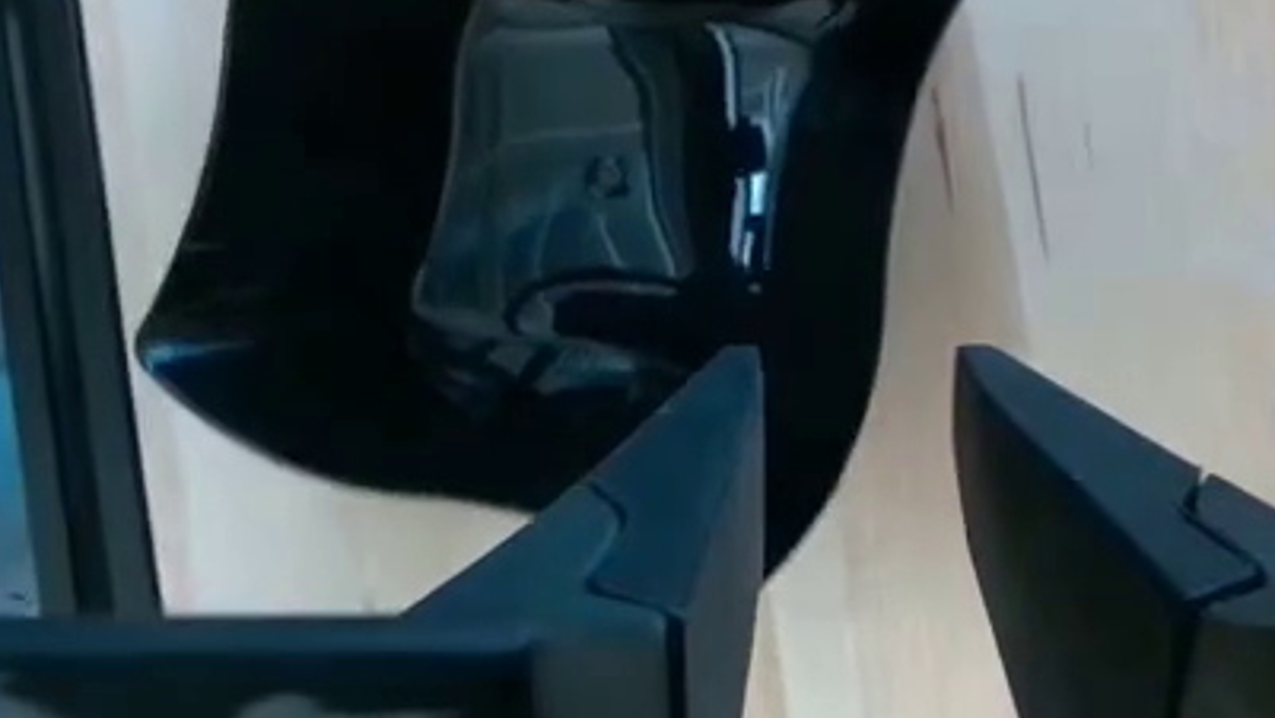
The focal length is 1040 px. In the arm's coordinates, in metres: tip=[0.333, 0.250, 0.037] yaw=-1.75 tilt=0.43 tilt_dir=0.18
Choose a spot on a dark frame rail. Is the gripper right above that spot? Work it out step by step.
Dark frame rail: pixel (46, 233)
Going straight down, the gripper lands at: (903, 361)
Offset right in the picture ≈ -0.137 m
Offset up in the picture ≈ 0.020 m
Picture right, in the arm's axes = (cos(yaw), sin(yaw)) = (cos(-1.75), sin(-1.75)) = (-0.178, -0.984)
Picture up, in the arm's axes = (-sin(yaw), cos(yaw)) = (0.984, -0.178)
Move = offset right × picture right + offset up × picture up = -0.137 × (-0.178, -0.984) + 0.020 × (0.984, -0.178) = (0.044, 0.131) m
Target = tip + move = (0.333, 0.250) + (0.044, 0.131) = (0.377, 0.381) m
Distance to move = √(0.044² + 0.131²) = 0.138 m
Lined up (within 0.02 m)? 0.138 ≥ 0.02, so no
